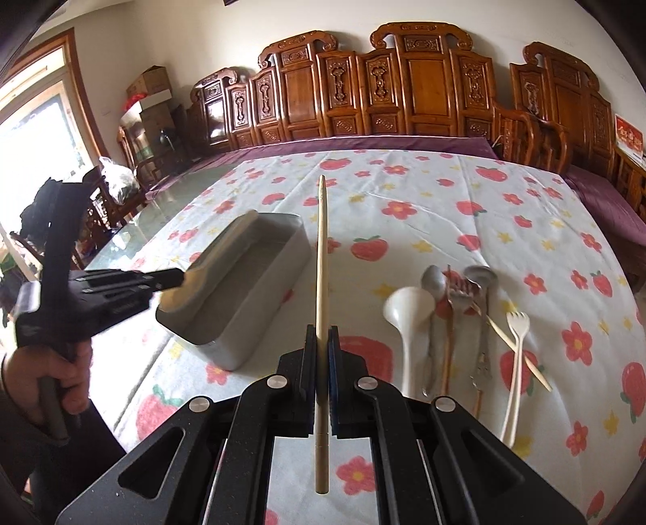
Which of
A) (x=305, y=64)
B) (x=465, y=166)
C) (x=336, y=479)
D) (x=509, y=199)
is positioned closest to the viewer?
(x=336, y=479)

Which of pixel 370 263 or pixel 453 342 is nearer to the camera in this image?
pixel 453 342

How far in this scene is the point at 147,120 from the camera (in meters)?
1.285

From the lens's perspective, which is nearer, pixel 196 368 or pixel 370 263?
pixel 196 368

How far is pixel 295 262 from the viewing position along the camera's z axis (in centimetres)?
30.1

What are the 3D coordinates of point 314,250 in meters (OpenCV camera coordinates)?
(-0.010, -0.032, 0.350)

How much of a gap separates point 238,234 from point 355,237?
0.173m

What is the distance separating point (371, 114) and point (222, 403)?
1.350m

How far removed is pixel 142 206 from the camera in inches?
57.82

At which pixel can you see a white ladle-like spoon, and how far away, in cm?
(411,323), 21.4 cm

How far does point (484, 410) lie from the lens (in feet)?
0.508

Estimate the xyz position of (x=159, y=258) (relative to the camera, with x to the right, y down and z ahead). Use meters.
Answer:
(-0.340, -0.030, 0.442)

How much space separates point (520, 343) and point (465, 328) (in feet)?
0.204

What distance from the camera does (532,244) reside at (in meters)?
0.267

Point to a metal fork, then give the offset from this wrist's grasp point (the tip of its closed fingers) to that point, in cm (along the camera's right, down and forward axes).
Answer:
(454, 299), offset (13.3, -0.9, 9.7)

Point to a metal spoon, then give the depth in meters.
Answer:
[434, 283], 0.251 meters

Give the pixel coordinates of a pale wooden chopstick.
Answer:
(320, 262)

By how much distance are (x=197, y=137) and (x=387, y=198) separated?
1.872 meters

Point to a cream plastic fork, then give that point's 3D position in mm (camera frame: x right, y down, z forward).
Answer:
[514,363], at (176, 83, 165)

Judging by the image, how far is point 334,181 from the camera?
503mm

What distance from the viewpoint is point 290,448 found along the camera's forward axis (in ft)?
0.559

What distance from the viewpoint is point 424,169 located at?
478mm
